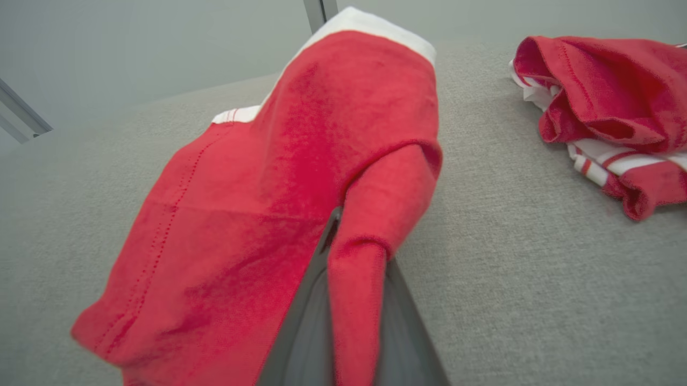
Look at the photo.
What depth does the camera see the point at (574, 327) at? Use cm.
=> 11.9
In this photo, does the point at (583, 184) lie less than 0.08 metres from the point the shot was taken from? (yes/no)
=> no
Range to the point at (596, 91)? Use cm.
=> 16.2
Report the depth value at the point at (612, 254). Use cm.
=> 13.4
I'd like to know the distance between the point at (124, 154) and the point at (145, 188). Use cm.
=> 9.6
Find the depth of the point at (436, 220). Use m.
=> 0.164
